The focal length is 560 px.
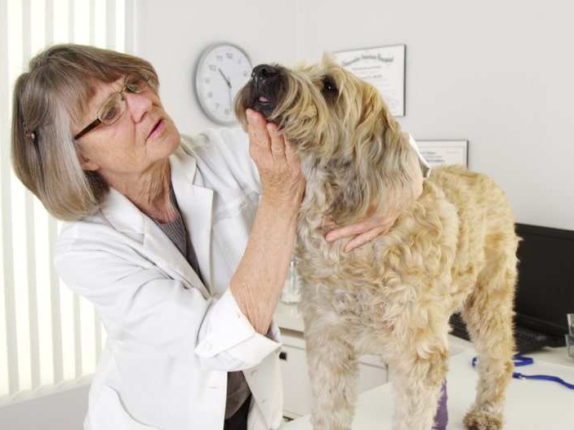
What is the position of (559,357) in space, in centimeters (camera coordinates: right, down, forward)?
(110, 58, 220)

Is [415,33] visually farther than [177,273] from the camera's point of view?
Yes

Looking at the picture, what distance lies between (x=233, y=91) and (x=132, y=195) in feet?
6.98

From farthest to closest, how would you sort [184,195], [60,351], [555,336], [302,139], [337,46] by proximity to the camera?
[337,46] > [60,351] > [555,336] > [184,195] > [302,139]

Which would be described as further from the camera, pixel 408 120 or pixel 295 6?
pixel 295 6

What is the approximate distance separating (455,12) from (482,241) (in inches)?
66.3

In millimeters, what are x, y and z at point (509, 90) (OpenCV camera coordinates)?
(1082, -605, 2665)

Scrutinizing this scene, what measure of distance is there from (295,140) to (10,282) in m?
1.96

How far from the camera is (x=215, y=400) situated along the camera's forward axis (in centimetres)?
137

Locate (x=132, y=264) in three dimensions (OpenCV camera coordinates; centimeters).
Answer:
(-37, 12, 135)

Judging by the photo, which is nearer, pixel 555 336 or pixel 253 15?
pixel 555 336

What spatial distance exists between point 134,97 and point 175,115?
1898 millimetres

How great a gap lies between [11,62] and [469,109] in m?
2.21

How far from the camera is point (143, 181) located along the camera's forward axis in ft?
4.94

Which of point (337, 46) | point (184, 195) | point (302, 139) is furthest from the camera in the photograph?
point (337, 46)

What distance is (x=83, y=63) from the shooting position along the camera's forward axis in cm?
136

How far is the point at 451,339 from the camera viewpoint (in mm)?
2474

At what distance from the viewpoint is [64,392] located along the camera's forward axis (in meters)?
2.81

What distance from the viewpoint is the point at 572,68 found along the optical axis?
2.43 metres

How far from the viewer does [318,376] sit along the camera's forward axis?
4.79ft

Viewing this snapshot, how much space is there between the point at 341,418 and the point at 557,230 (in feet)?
4.90

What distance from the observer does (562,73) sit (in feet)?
8.11

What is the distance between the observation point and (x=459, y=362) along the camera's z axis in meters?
2.16
